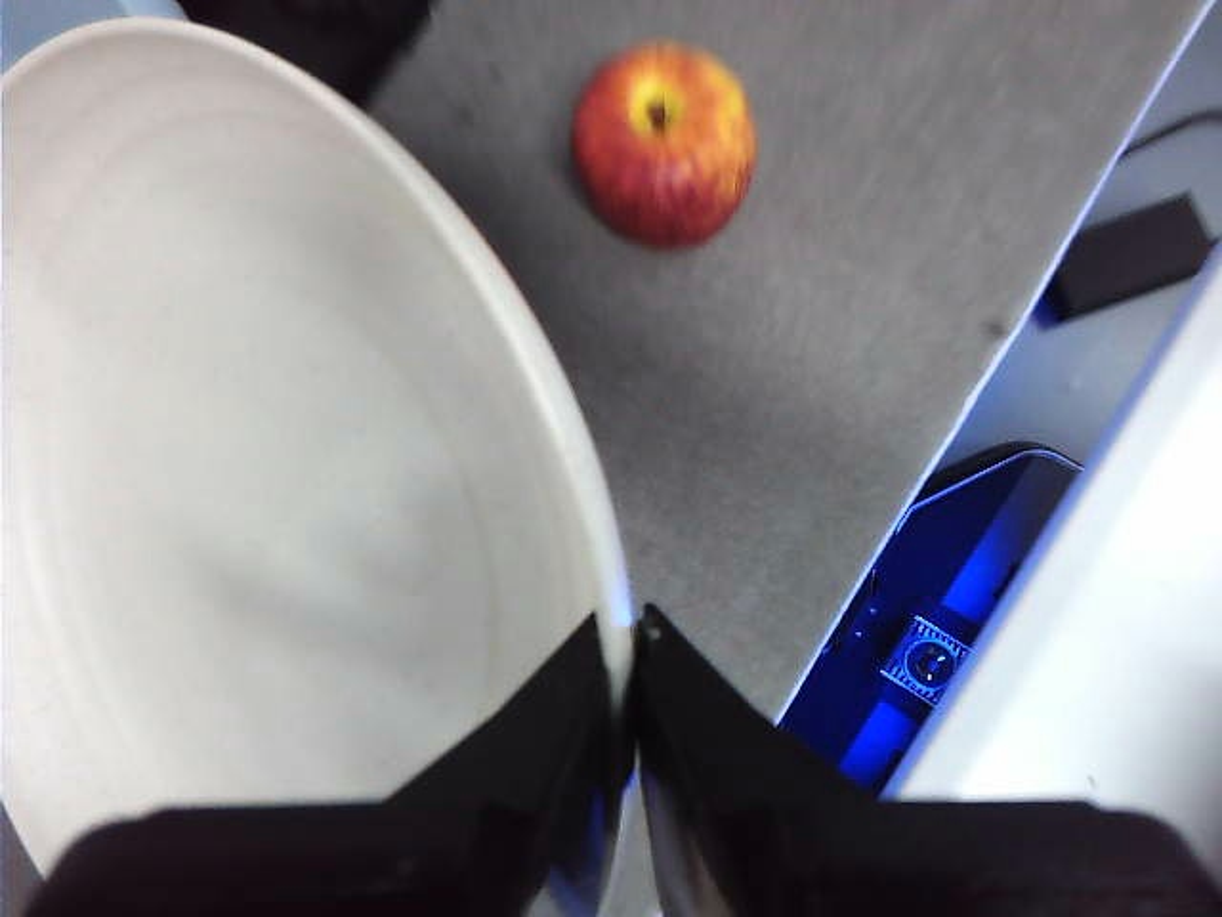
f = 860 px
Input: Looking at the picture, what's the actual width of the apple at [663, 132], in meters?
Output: Around 0.074 meters
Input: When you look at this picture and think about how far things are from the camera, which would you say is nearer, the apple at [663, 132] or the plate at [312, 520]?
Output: The plate
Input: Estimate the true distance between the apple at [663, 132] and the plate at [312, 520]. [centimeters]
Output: Around 22.2 centimeters
